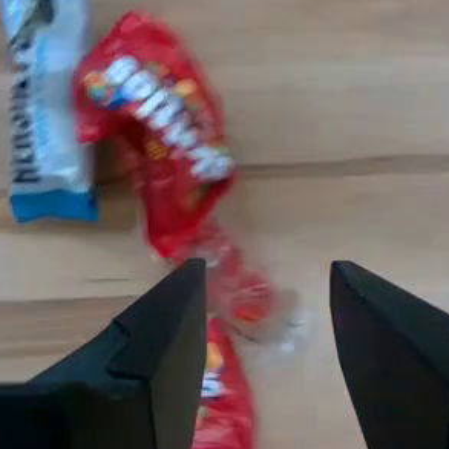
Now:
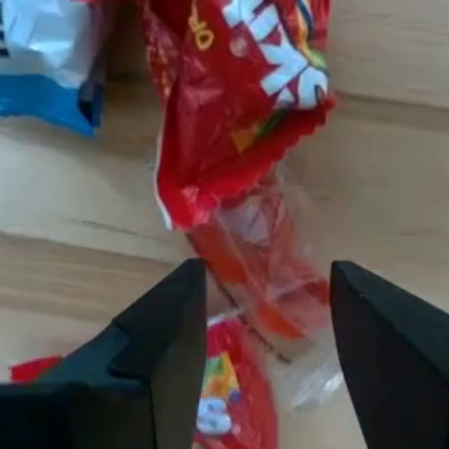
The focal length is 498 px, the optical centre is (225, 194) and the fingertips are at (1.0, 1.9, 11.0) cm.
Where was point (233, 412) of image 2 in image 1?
[221, 380]
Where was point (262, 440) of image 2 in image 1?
[245, 395]
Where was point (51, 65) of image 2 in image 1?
[67, 181]
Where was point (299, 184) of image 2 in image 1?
[237, 228]
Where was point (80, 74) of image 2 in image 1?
[85, 184]
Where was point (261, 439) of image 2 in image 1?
[244, 394]
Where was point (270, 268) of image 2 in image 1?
[226, 282]
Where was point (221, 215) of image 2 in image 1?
[188, 250]
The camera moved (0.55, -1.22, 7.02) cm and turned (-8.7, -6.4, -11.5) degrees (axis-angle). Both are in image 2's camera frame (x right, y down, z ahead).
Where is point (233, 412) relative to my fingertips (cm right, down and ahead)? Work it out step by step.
Match in image 1: (221, 380)
Lens distortion: small
Corrected for the turn = (221, 380) rotated by (8.7, 6.4, 11.5) degrees = (247, 300)
Parallax in y = 300 - 412 = -112 px
Pixels from centre = 300 - 194 = 106 px
Depth = (focal length * move down - pixels from centre * move ahead) / parallax = (498 * (-1.22) - 106 * 7.02) / (-112) = (-607.56 - 744.12) / (-112) = -1351.68 / (-112) = 12.1 cm
Right of the camera = (x - centre x) * depth / focal length = (233 - 225) * 12.1 / 498 = 0.2 cm
Down from the camera = (y - centre y) * depth / focal length = (412 - 194) * 12.1 / 498 = 5.3 cm
Offset = (right, down, depth) - fingertips = (0.2, 5.3, 12.1) - (1.0, 1.9, 11.0) = (-0.8, 3.4, 1.1) cm
Between the fingers? no
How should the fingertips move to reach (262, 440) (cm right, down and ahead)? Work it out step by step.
Match in image 1: (245, 395)
Lens distortion: small
Corrected for the turn = (245, 395) rotated by (8.7, 6.4, 11.5) degrees = (267, 318)
Parallax in y = 318 - 440 = -122 px
Pixels from centre = 318 - 194 = 124 px
Depth = (focal length * move down - pixels from centre * move ahead) / parallax = (498 * (-1.22) - 124 * 7.02) / (-122) = (-607.56 - 870.48) / (-122) = -1478.04 / (-122) = 12.1 cm
Right of the camera = (x - centre x) * depth / focal length = (262 - 225) * 12.1 / 498 = 0.9 cm
Down from the camera = (y - centre y) * depth / focal length = (440 - 194) * 12.1 / 498 = 6.0 cm
Offset = (right, down, depth) - fingertips = (0.9, 6.0, 12.1) - (1.0, 1.9, 11.0) = (-0.1, 4.1, 1.1) cm
Between the fingers? no
